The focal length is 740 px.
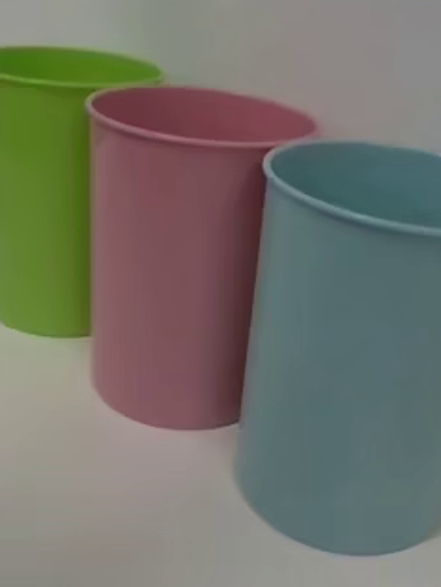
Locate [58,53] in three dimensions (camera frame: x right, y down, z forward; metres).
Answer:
(-0.151, -0.224, 0.702)

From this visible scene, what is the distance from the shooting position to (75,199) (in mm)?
596

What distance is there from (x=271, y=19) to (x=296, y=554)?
395 mm

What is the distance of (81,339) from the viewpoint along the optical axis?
662mm

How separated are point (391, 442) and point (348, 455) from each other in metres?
0.026

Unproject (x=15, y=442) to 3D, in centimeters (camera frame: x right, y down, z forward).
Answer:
(-14.5, 10.6, 52.1)

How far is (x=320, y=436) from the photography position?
42.4cm

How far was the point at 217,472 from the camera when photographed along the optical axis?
1.691 feet

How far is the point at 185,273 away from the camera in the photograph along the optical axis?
1.622 feet

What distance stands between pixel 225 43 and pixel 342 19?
116mm

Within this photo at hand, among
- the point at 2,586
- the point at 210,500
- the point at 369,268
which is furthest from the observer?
the point at 210,500

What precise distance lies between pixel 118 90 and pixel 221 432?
0.882 ft

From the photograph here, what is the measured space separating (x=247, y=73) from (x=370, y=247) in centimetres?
29.6

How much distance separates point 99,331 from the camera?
22.00 inches

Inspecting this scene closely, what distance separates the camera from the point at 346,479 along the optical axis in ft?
1.411

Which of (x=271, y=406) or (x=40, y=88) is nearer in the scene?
(x=271, y=406)

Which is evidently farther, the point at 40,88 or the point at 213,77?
the point at 213,77

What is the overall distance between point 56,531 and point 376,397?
8.37 inches

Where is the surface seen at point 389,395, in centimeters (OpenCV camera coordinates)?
(9.3, 5.6, 40.0)

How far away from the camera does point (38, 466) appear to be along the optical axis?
1.642ft

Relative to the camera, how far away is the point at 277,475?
457 millimetres

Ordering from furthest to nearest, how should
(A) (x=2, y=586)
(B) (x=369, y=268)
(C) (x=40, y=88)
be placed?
(C) (x=40, y=88) > (A) (x=2, y=586) > (B) (x=369, y=268)
